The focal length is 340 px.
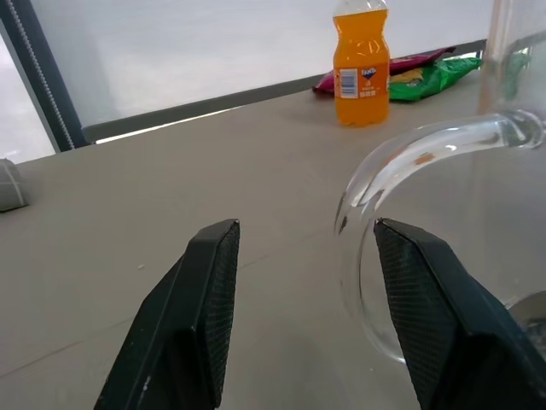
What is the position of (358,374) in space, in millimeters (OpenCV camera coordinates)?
(27, 53, 105)

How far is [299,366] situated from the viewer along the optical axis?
112mm

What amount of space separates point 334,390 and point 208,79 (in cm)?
70.9

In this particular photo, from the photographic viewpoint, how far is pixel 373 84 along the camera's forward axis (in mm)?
378

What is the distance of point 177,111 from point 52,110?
22.3 centimetres

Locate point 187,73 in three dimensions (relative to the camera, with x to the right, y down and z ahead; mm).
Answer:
(-179, -274, 686)

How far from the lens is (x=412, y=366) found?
74mm

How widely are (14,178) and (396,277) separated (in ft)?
1.228

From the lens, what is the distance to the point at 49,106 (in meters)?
0.584

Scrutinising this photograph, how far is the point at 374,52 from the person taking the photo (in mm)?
366

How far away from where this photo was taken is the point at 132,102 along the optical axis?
65.5 cm

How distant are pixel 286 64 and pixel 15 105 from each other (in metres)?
0.548

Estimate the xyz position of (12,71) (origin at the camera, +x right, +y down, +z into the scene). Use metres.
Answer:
(-0.442, -0.230, 0.556)

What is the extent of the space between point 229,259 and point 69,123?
2.121 feet

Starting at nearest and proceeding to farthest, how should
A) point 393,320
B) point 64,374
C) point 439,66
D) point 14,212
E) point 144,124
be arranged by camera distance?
point 393,320 < point 64,374 < point 14,212 < point 439,66 < point 144,124

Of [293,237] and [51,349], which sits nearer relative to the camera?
[51,349]

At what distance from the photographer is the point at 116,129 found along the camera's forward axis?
0.649 metres

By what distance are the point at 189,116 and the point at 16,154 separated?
0.323 m

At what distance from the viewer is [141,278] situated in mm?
191

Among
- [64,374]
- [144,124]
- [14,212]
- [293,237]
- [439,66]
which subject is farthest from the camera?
[144,124]

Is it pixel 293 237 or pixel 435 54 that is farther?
pixel 435 54

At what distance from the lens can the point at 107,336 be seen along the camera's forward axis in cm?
15.5

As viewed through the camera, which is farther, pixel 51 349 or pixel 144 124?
pixel 144 124
